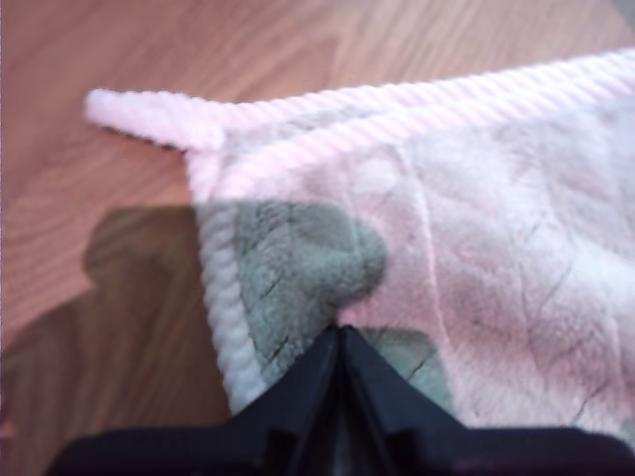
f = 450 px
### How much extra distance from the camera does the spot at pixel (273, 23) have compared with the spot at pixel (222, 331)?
around 3.8 cm

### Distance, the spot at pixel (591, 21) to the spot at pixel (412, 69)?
around 7.1 cm

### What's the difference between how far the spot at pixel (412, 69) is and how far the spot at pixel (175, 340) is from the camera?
around 2.6 cm

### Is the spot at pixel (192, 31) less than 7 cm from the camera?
no

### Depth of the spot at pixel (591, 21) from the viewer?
around 16.7 cm

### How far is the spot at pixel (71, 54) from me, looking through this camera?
around 16.8 cm

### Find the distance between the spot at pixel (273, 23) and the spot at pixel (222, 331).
around 11.6 cm

